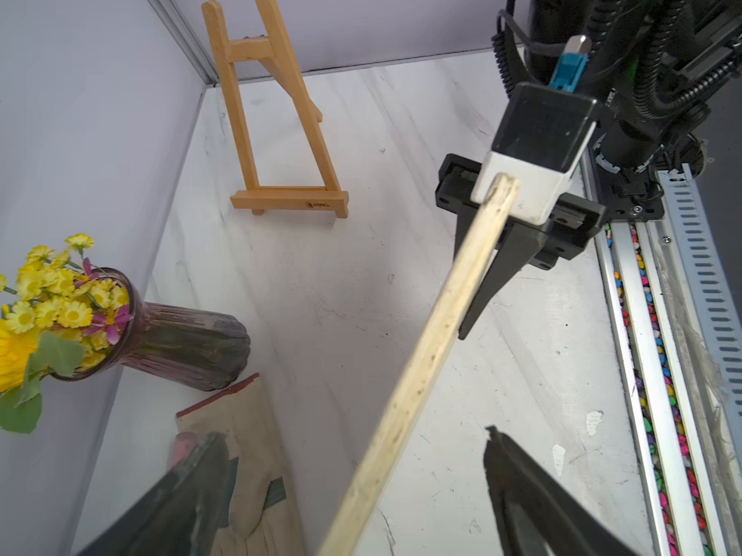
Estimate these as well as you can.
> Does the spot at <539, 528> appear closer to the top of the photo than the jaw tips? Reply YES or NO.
NO.
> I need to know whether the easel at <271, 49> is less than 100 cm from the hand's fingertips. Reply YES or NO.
YES.
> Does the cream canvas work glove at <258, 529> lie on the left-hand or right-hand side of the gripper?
Left.
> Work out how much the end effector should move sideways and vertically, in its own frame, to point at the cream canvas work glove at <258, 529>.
Left: 12.5 cm, down: 34.1 cm.
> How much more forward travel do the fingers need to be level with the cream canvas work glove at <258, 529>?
Approx. 14.3 cm.
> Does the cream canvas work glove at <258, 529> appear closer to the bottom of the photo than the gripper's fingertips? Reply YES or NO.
YES.
